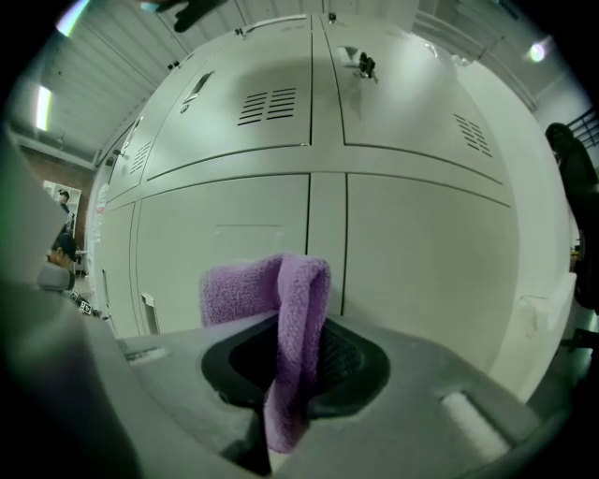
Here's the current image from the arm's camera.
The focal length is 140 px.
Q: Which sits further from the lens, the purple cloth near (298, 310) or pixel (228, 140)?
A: pixel (228, 140)
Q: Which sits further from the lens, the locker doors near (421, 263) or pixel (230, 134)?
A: pixel (230, 134)
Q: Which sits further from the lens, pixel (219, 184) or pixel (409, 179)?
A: pixel (219, 184)
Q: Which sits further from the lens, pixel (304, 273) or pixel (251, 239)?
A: pixel (251, 239)
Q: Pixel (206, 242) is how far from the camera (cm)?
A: approx. 12.6 centimeters
